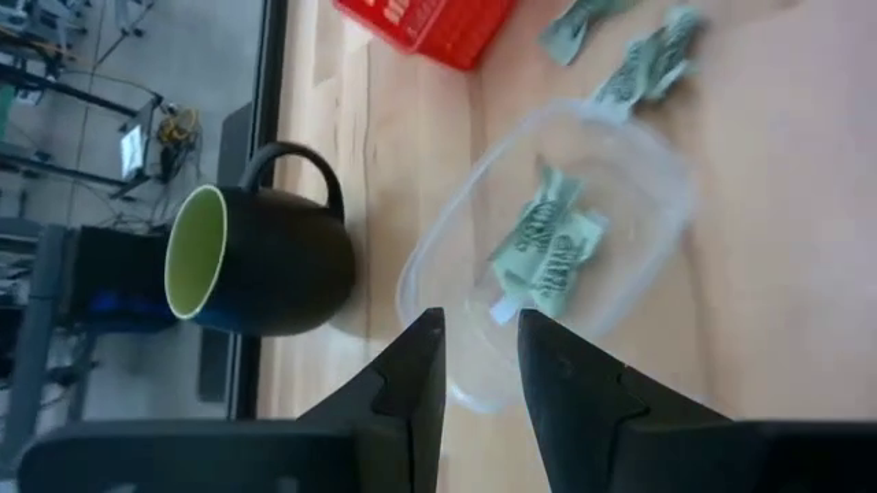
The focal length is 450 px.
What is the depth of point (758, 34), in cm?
19.9
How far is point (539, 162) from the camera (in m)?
0.257
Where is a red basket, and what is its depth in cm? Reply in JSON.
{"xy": [443, 29], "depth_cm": 26.0}
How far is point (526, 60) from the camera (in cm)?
27.3
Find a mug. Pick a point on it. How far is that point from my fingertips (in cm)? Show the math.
Where the fingertips would meet: at (483, 328), depth ≈ 11.0 cm
Mug: at (261, 264), depth ≈ 26.2 cm
Ahead = object depth − fingertip depth = 26.2 − 11.0 = 15.2 cm
Right of the fingertips ≈ -11.7 cm
Down from the fingertips ≈ -1.1 cm
Distance = √(ahead² + right² + down²) = √(15.2² + (-11.7)² + (-1.1)²) = 19.2 cm
